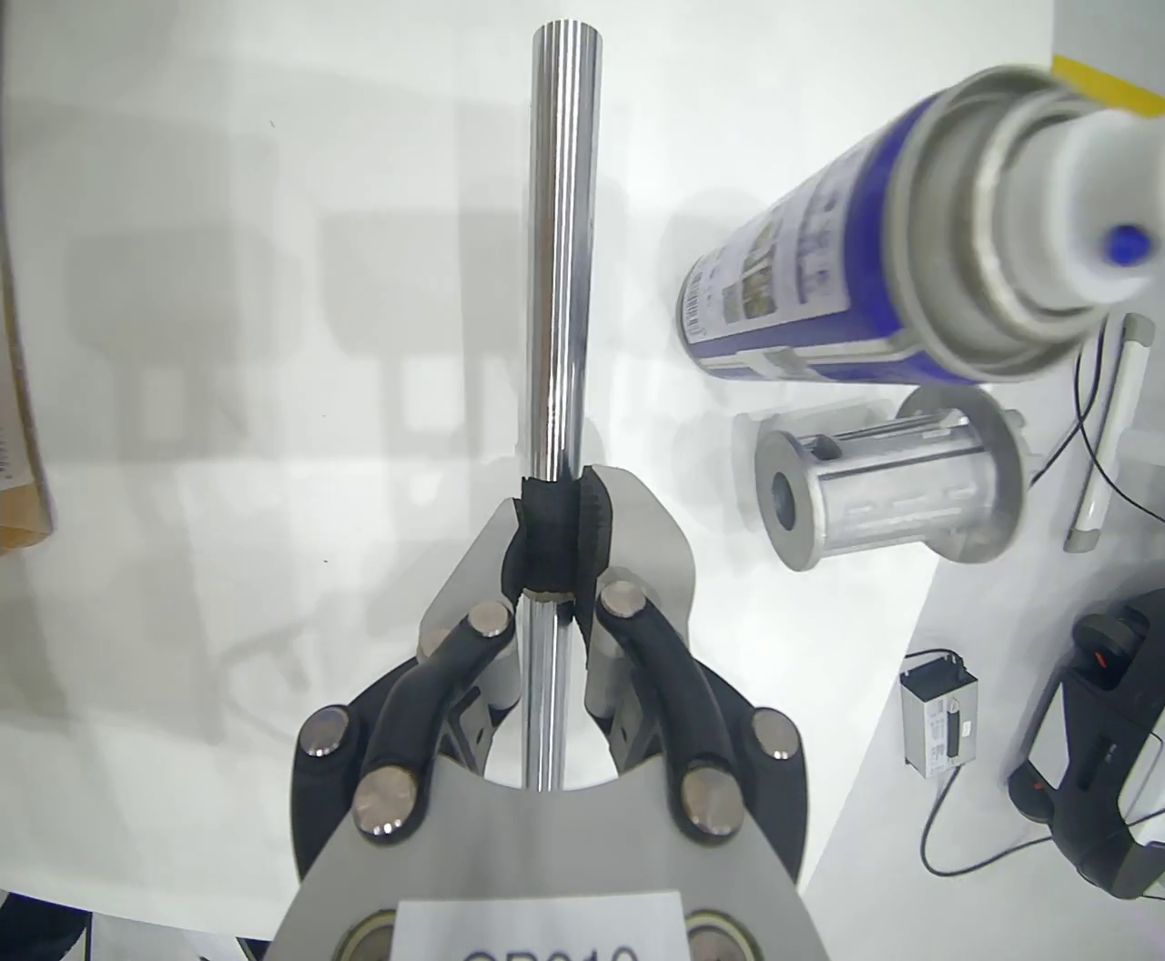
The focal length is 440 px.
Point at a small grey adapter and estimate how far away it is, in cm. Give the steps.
Position in the image: (937, 723)
Edge pixels: (901, 713), (977, 713)
Apparent size = 977 - 901 = 76 px
Actual size: about 15.2 cm
Depth = focal length * actual size / apparent size = 440 * 15.2 / 76 = 88.0 cm
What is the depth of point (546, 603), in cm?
11.7
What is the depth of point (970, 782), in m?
0.970
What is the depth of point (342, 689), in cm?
19.1
